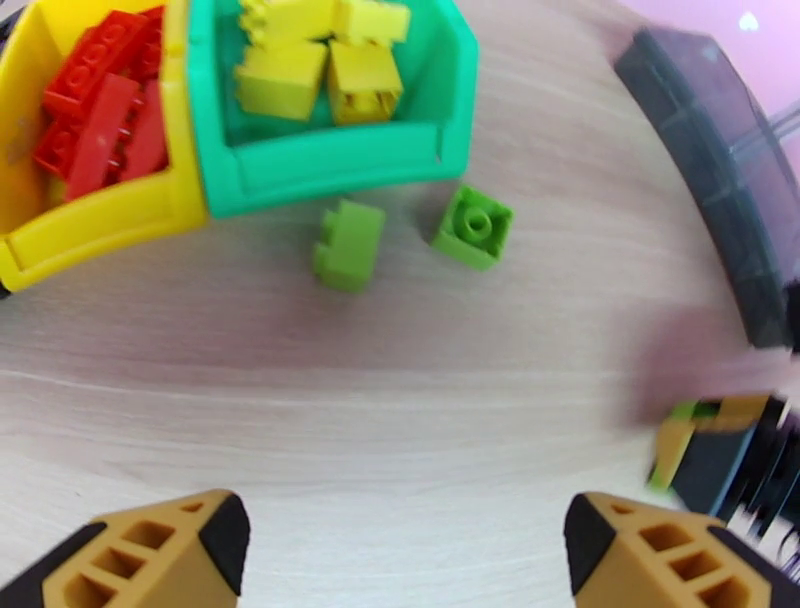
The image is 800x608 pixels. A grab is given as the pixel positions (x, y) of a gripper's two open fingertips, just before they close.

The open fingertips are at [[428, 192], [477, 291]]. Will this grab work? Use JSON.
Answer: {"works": false, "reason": "blocked"}

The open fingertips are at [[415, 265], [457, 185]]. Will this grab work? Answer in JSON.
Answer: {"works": false, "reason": "blocked"}

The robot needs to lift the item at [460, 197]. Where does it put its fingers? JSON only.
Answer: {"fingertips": [[435, 292], [488, 183]]}

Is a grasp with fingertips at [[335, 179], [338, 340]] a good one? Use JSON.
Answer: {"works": false, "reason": "blocked"}

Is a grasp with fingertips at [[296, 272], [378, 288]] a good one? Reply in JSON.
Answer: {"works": true}

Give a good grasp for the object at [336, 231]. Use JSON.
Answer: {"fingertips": [[282, 268], [404, 246]]}

